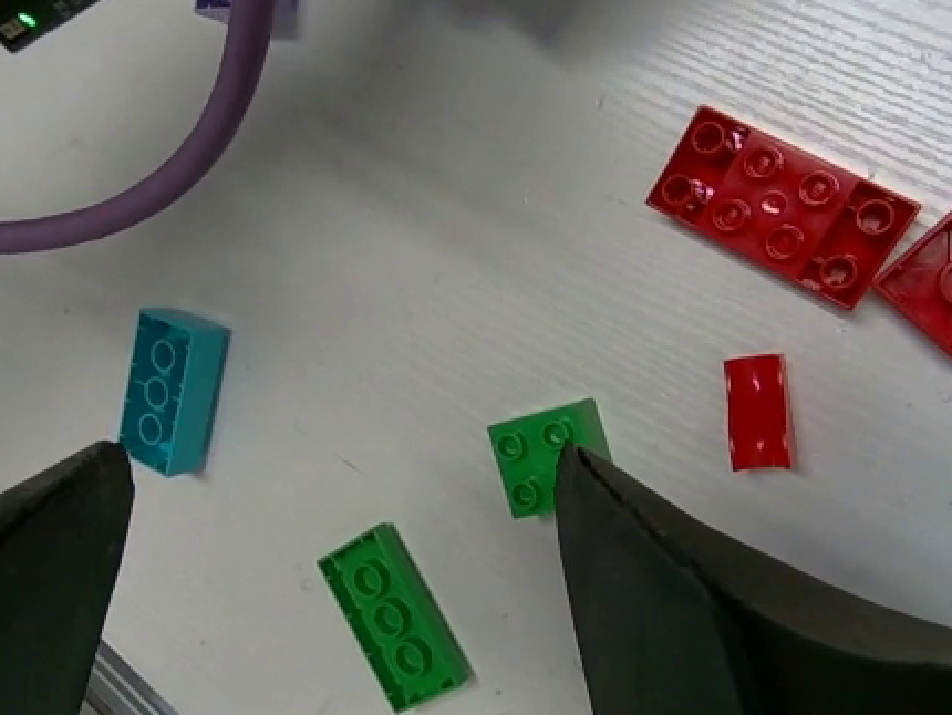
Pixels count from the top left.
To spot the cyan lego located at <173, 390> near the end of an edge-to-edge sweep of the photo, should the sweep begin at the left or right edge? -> right
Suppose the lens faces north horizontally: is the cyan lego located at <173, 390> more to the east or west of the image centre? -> west
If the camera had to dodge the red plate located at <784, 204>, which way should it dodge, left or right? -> left
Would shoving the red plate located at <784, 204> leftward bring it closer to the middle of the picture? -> yes
